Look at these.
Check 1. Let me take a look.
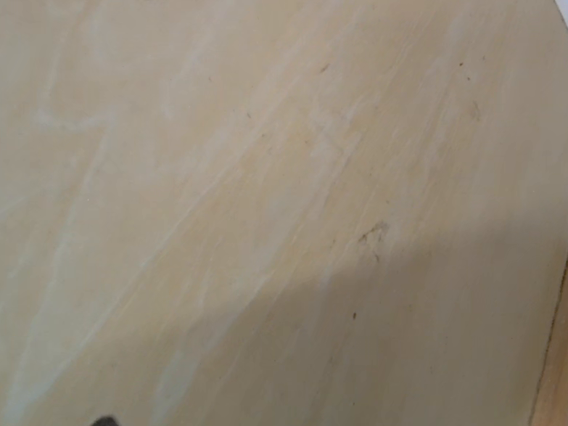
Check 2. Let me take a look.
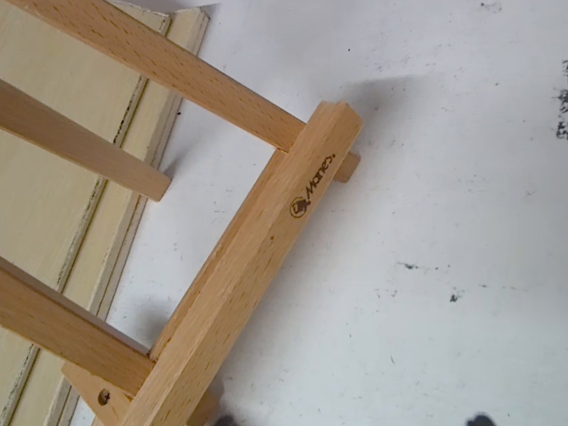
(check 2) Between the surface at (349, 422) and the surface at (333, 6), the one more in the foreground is the surface at (349, 422).
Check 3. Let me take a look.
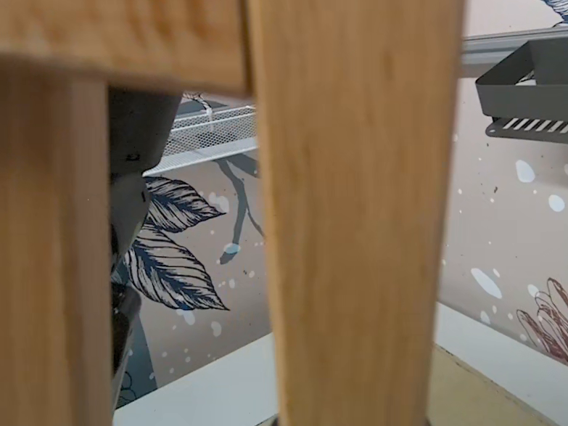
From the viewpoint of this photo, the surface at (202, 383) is 79.0 cm away.
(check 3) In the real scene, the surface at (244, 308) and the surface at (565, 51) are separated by 65.8 cm, point to point.
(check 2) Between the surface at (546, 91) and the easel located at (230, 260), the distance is 19.1 cm.
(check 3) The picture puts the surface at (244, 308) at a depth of 92.5 cm.
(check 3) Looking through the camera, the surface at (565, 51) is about 51.3 cm away.
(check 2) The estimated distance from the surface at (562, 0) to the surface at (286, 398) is 26.6 cm.
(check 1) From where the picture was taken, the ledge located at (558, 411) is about 24.5 cm away.
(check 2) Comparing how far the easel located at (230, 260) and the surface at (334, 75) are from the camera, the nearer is the easel located at (230, 260).
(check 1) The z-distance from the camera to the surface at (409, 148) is 19.1 cm.
